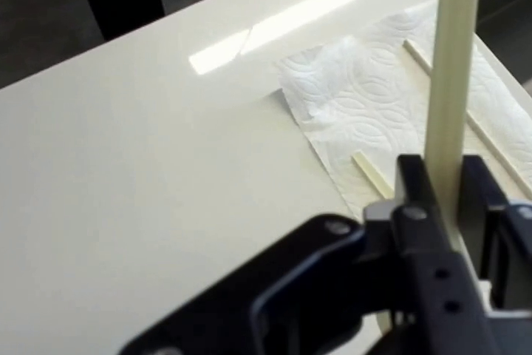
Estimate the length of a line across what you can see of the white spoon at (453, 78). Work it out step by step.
True span ~ 1.1 cm
Opposite edges: (430, 77), (469, 79)
Span in pixels = sqrt((469 - 430)**2 + (79 - 77)**2) = 39 px
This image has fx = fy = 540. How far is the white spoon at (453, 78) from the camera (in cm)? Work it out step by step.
Depth = focal length * true span / span in pixels = 540 * 1.1 / 39 = 15.2 cm
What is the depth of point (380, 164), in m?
0.42
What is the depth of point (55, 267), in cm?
35.4
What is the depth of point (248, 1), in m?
0.46
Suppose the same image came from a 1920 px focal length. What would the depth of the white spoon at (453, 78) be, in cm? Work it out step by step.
Depth = focal length * true span / span in pixels = 1920 * 1.1 / 39 = 54.2 cm
